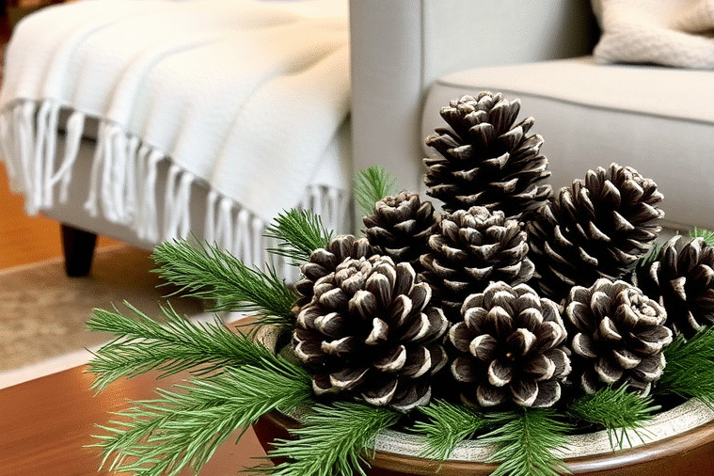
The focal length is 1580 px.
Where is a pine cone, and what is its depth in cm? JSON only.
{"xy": [372, 333], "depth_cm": 94.3}
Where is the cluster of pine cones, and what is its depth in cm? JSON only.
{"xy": [503, 281], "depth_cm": 101.5}
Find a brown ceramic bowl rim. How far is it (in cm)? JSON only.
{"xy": [567, 460], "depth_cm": 94.3}
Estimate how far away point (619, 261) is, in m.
1.061
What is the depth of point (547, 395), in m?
0.955
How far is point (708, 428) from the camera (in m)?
0.985
